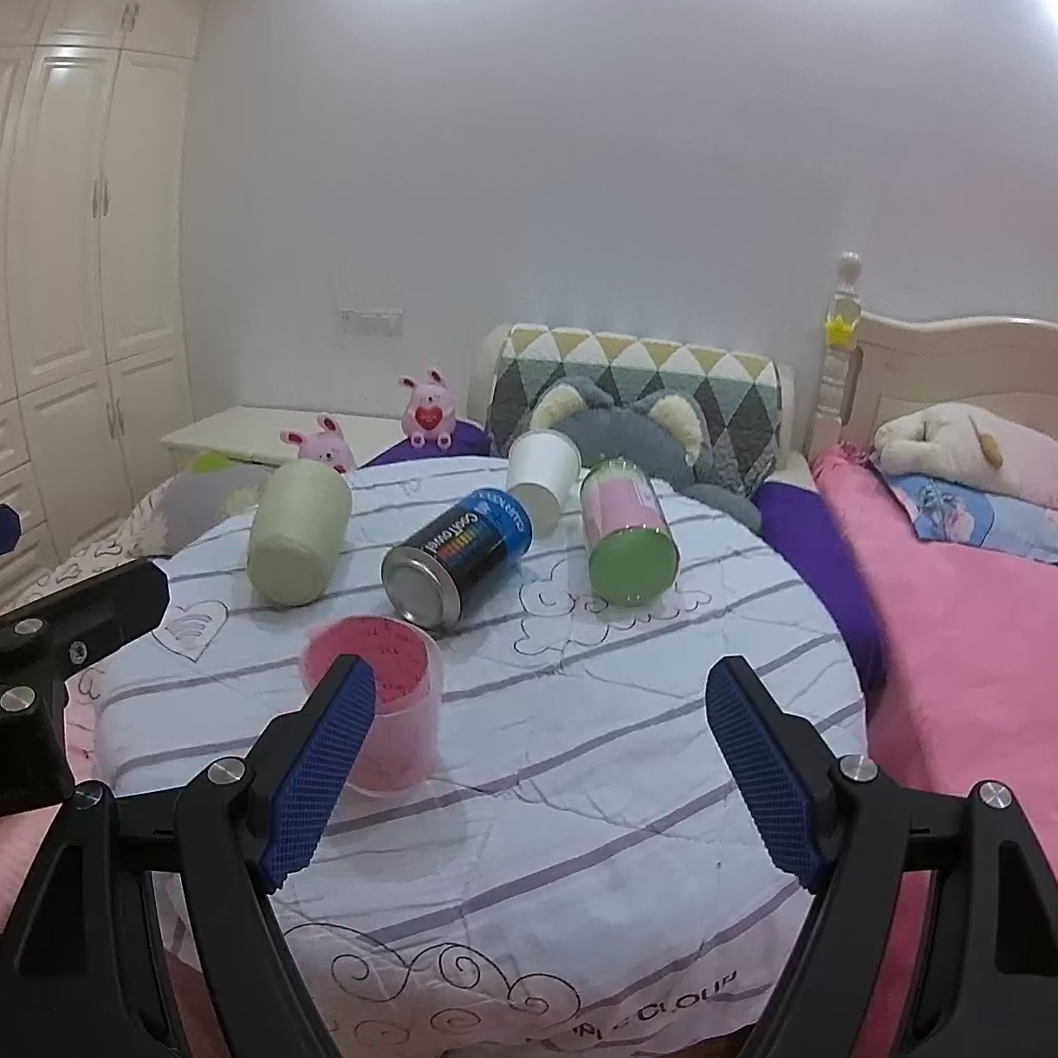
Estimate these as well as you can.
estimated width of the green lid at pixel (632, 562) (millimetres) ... 64
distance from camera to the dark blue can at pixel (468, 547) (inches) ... 13.6
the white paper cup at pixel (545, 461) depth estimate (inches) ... 19.1
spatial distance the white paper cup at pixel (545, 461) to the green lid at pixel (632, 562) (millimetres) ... 155
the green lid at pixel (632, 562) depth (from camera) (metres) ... 0.368
